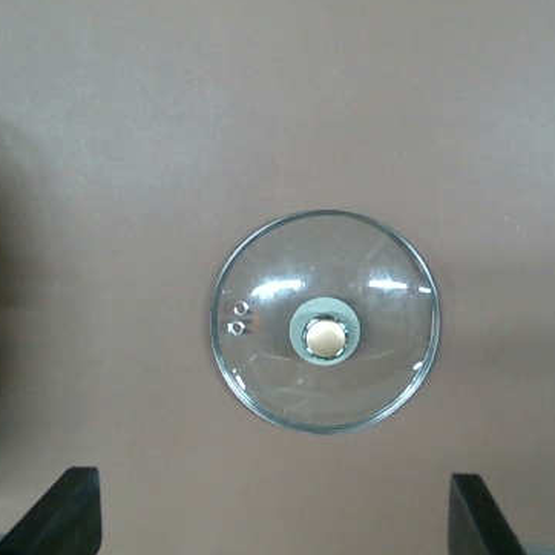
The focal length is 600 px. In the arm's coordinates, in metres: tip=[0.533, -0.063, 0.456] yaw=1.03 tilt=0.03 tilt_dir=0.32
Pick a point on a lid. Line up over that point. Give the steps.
Lid: pixel (327, 321)
Spot straight below the gripper: (292, 292)
Gap right in the picture ≈ 0.034 m
Gap up in the picture ≈ -0.022 m
Picture right, in the arm's axes = (cos(yaw), sin(yaw)) = (cos(1.03), sin(1.03)) = (0.515, 0.857)
Picture up, in the arm's axes = (-sin(yaw), cos(yaw)) = (-0.857, 0.515)
Move = gap right × picture right + gap up × picture up = 0.034 × (0.515, 0.857) + (-0.022) × (-0.857, 0.515) = (0.036, 0.018) m
Target = tip + move = (0.533, -0.063) + (0.036, 0.018) = (0.569, -0.045) m
Distance to move = √(0.036² + 0.018²) = 0.040 m
Lined up before moving (within 0.02 m)? 0.040 ≥ 0.02, so no
